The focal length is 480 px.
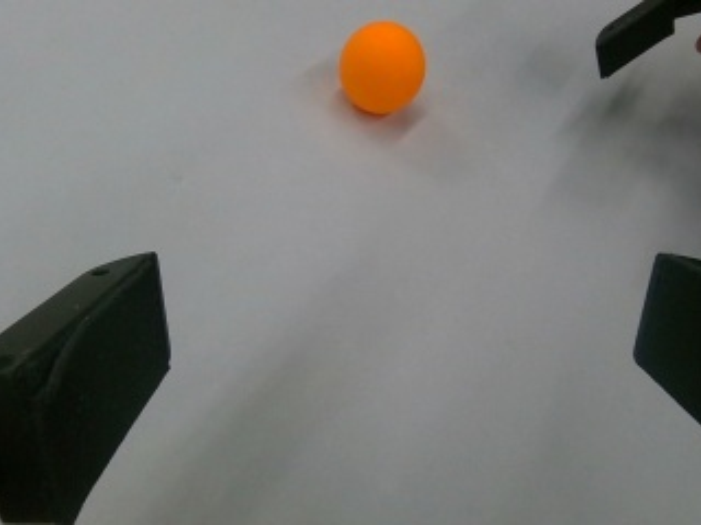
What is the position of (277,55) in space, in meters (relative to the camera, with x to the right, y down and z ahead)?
(-0.038, -0.106, 0.242)

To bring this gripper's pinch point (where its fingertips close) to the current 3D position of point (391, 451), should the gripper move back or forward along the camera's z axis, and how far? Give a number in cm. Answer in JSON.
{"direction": "forward", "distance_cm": 4.2}

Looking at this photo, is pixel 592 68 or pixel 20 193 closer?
pixel 20 193

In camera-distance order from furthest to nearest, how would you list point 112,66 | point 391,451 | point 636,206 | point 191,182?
point 636,206, point 112,66, point 191,182, point 391,451

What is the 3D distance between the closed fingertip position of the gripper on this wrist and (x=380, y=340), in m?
0.065

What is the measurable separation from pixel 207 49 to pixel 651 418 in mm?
255

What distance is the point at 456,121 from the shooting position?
246mm

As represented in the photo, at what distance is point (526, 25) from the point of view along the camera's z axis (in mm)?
306

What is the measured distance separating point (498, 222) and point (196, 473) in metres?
0.159

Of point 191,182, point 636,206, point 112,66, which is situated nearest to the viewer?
point 191,182

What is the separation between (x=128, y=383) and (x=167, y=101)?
169mm

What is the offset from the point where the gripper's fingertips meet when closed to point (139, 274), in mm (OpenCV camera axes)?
(-46, -4, -32)

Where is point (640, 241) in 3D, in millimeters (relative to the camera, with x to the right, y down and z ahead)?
(140, -10, 228)

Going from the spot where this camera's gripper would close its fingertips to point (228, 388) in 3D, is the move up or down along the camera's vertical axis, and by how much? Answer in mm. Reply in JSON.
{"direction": "down", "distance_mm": 35}

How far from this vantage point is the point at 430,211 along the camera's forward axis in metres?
0.211

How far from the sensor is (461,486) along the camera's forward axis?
6.05 inches

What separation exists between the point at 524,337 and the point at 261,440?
107 millimetres

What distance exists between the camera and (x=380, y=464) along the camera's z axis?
152mm

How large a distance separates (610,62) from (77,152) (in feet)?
0.827

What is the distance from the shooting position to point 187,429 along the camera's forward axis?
0.478ft

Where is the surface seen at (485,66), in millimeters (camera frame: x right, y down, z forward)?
(78, -114, 275)

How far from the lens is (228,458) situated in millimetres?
144

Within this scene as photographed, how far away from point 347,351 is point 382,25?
143 millimetres

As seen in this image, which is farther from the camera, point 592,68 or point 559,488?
point 592,68

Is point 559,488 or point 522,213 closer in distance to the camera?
point 559,488

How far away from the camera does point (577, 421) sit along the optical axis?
0.174 meters

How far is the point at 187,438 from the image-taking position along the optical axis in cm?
14.4
